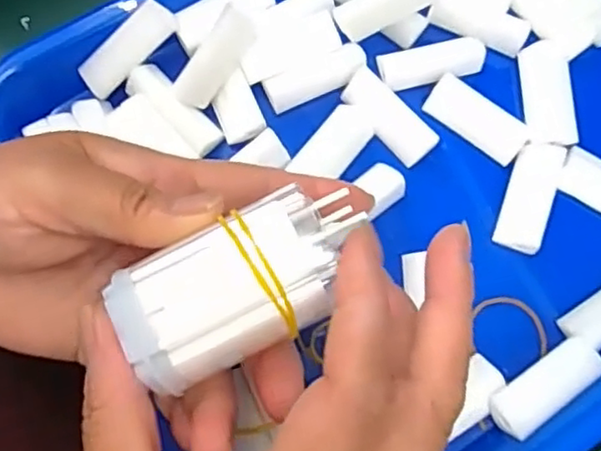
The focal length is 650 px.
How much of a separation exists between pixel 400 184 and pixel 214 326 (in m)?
0.12

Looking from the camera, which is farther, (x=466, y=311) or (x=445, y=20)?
(x=445, y=20)

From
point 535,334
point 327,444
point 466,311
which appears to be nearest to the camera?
point 327,444

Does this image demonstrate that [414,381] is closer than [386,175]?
Yes

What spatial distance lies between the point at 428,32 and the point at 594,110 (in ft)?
0.33

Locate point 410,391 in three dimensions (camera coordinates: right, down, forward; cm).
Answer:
(2.8, 4.2, 17.0)

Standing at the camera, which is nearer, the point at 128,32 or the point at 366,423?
the point at 366,423

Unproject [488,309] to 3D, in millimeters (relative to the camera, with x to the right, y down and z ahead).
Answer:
(79, 34, 272)

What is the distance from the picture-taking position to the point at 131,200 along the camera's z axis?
0.639 ft

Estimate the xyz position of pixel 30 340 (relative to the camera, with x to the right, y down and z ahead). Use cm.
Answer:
(-9.0, 3.8, 22.3)

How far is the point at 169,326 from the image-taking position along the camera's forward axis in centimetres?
17.4

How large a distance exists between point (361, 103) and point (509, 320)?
110 millimetres

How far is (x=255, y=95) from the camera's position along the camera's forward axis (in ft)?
0.93

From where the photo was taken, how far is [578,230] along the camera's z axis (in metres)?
0.28

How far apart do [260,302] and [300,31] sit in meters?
0.15

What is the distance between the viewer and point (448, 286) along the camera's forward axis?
0.18 metres

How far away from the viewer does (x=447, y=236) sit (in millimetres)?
184

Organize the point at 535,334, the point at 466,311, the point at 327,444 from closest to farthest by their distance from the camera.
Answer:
the point at 327,444 < the point at 466,311 < the point at 535,334

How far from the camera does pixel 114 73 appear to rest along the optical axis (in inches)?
11.03

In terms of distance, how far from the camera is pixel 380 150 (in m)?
0.28

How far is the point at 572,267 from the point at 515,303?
0.03m

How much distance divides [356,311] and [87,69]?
0.18 meters

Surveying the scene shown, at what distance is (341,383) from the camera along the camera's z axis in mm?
154
